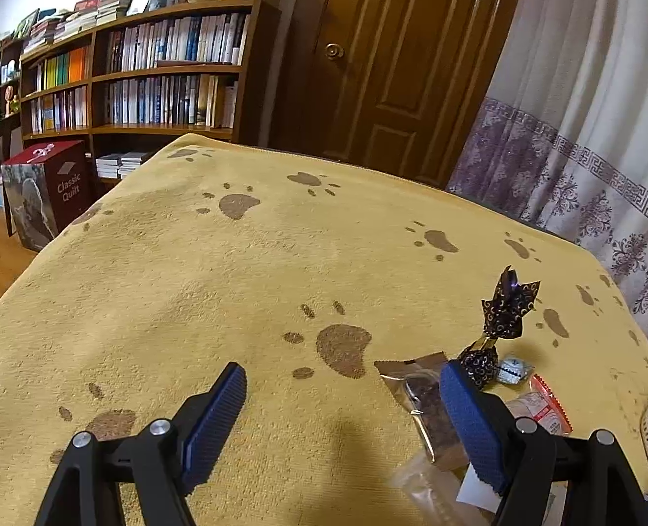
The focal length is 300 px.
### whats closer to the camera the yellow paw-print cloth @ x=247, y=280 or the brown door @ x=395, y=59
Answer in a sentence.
It's the yellow paw-print cloth.

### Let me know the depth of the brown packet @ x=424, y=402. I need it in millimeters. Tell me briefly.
Roughly 148 mm.

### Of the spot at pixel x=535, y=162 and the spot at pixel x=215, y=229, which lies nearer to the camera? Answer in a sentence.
The spot at pixel x=215, y=229 is closer.

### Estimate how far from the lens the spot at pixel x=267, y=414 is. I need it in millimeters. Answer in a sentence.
The camera is 151 mm from the spot at pixel x=267, y=414.

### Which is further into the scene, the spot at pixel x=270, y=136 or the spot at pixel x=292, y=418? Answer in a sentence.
The spot at pixel x=270, y=136 is further away.

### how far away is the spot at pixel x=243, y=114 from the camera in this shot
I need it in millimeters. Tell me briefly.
Close to 988 mm.

